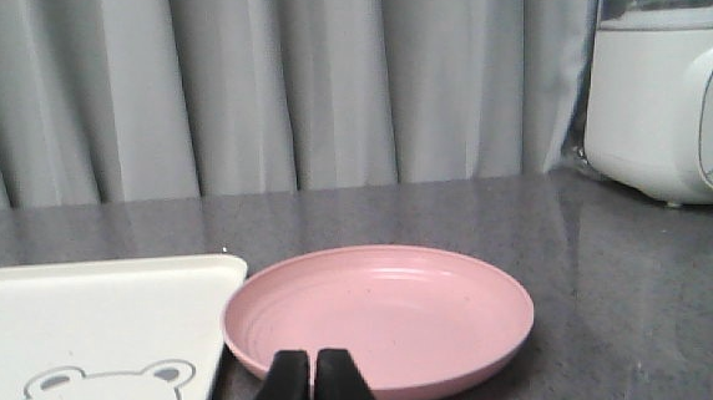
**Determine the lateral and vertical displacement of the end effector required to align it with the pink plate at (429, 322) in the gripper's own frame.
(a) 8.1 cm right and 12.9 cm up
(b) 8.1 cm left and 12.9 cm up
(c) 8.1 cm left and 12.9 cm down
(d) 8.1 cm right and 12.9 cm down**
(d) 8.1 cm right and 12.9 cm down

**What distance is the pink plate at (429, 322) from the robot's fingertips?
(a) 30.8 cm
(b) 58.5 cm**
(a) 30.8 cm

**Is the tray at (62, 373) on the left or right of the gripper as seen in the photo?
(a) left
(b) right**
(a) left

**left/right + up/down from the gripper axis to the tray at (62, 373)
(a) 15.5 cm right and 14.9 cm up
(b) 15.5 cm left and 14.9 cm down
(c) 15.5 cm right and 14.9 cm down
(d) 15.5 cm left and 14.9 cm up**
(b) 15.5 cm left and 14.9 cm down

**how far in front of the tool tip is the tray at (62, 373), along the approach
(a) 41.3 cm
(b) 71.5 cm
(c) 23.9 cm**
(c) 23.9 cm

